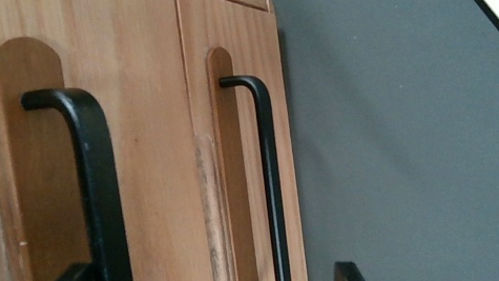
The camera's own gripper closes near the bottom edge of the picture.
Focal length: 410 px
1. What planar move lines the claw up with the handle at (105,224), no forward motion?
1.4 inches left, 0.9 inches up
